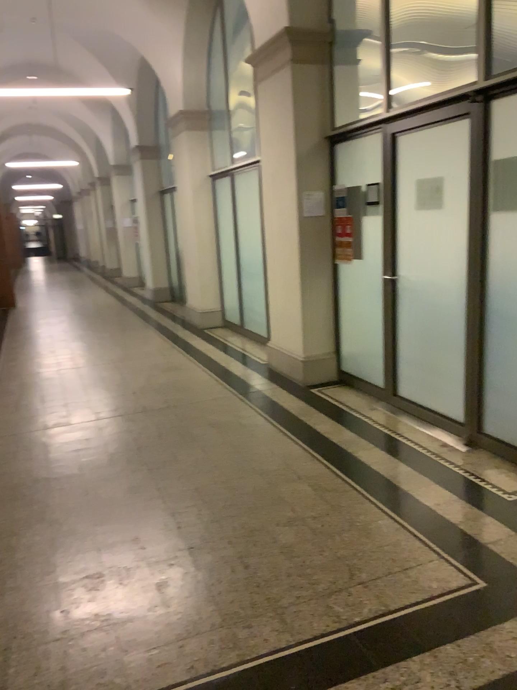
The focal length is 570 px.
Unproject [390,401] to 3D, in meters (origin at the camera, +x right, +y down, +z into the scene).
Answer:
(1.04, 0.50, 4.47)

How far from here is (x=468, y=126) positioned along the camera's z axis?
3312 mm

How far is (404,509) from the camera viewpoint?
2969 millimetres

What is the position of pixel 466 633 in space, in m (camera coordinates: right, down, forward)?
(0.76, 1.08, 2.10)

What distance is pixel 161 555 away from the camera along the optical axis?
2.68 meters

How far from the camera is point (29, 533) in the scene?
9.63 ft

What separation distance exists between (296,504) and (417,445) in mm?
1081

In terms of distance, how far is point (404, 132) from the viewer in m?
3.89

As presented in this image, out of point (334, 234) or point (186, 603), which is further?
point (334, 234)

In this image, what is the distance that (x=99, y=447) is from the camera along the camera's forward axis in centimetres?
402

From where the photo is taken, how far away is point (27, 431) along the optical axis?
440 cm

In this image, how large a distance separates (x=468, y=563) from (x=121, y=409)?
311 cm

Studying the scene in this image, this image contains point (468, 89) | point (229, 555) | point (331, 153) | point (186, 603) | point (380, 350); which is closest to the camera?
point (186, 603)

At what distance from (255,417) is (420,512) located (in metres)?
1.78

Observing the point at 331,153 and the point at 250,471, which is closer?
the point at 250,471

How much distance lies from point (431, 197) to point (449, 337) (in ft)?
3.02

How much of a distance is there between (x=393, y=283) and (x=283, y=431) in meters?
1.35

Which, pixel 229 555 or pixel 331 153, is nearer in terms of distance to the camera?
pixel 229 555

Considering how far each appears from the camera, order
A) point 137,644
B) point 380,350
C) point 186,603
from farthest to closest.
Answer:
point 380,350 → point 186,603 → point 137,644

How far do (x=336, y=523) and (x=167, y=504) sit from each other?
0.94 meters

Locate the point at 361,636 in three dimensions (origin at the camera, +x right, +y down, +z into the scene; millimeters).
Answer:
(379, 1094, 2105)

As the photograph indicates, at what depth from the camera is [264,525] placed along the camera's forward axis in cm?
290

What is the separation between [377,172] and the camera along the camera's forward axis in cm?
422
